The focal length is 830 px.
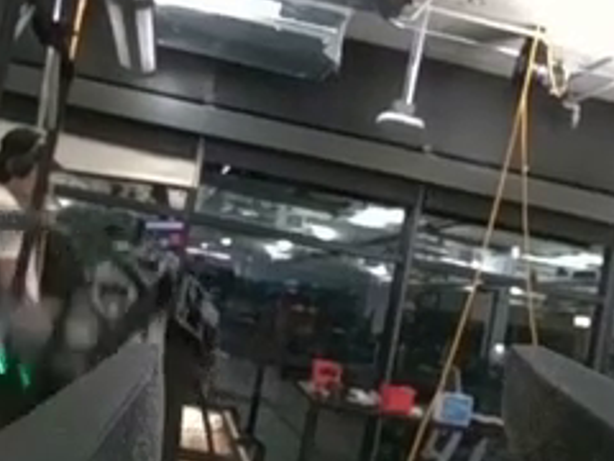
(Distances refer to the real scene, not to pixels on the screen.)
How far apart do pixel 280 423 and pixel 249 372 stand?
1.107ft

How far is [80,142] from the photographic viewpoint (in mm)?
4864

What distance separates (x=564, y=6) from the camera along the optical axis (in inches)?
166.93

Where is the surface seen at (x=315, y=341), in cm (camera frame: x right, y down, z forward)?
(4.7, 64.4, 484.6)

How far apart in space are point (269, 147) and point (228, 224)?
20.45 inches

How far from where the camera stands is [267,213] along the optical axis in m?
4.904

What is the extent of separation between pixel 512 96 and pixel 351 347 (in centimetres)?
181.1

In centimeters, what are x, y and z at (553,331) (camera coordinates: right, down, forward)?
(145.5, 59.7, 497.5)

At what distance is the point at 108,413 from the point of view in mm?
83

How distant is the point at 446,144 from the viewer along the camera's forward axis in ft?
16.592

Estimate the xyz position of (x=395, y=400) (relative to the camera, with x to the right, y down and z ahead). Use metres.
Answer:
(0.445, 0.866, 4.263)

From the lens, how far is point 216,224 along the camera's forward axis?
4875mm

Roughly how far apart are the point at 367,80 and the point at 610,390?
16.683ft

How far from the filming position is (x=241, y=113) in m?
4.964

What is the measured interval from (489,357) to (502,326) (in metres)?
0.197

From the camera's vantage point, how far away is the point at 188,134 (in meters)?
4.925

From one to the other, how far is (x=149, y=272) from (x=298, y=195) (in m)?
4.408

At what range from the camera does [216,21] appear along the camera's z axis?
14.887 ft
